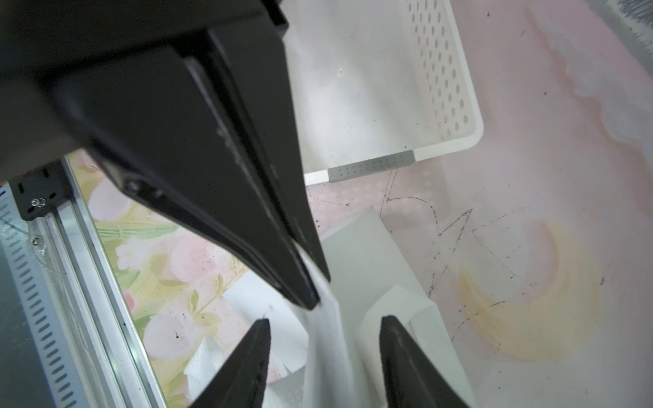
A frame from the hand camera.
In the depth comparison of pixel <277, 171> and pixel <580, 175>, the closer one is pixel <277, 171>.
The direct distance between pixel <134, 341> and pixel <217, 387> works out to 34.5 cm.
Pixel <267, 175> has a depth from the camera of 6.5 cm.
Seen from the camera, pixel <134, 341> lies at a depth of 29.8 cm.
The depth of pixel <282, 68> is 6.4 cm.
